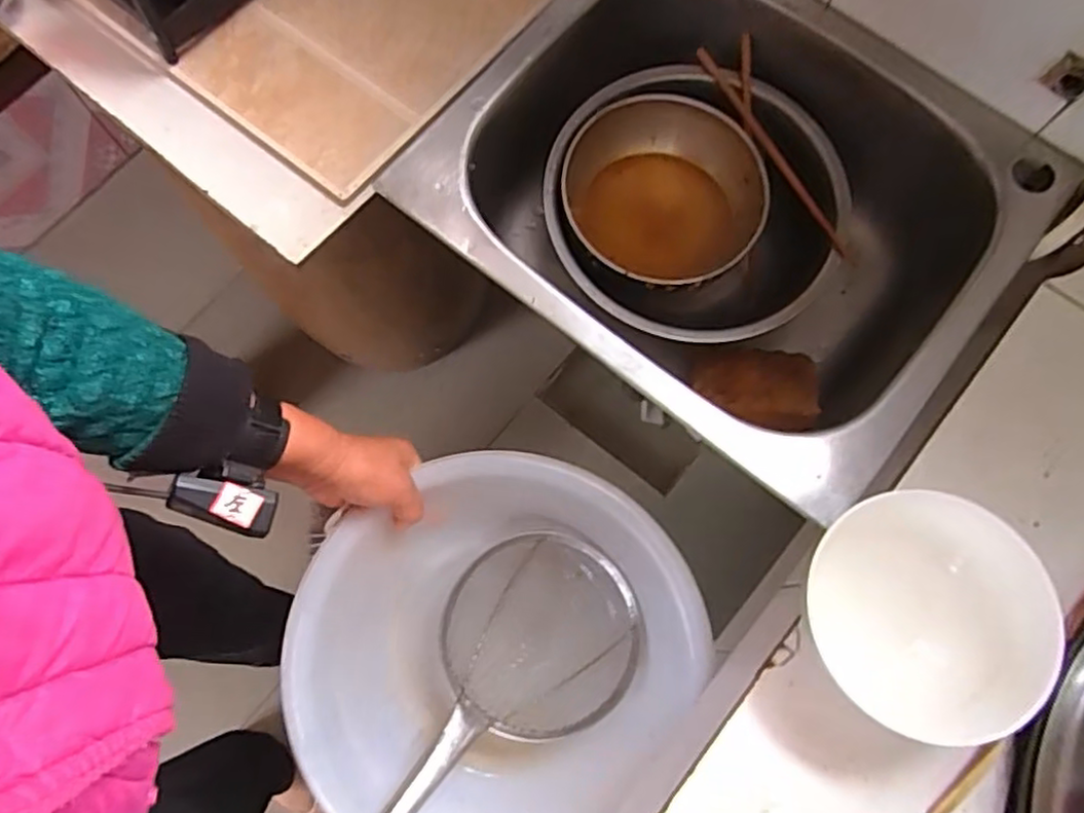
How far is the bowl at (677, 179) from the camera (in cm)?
61.7
